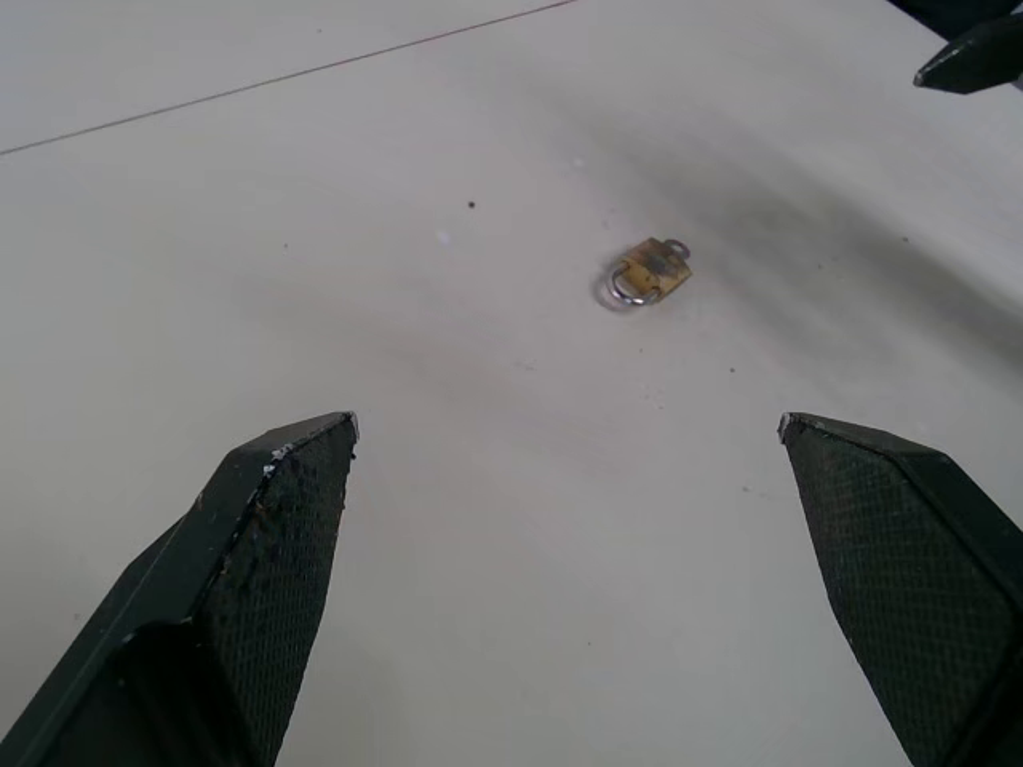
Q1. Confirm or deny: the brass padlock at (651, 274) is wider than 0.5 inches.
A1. yes

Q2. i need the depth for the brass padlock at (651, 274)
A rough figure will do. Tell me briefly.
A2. The brass padlock at (651, 274) sits 24 centimetres from the camera.

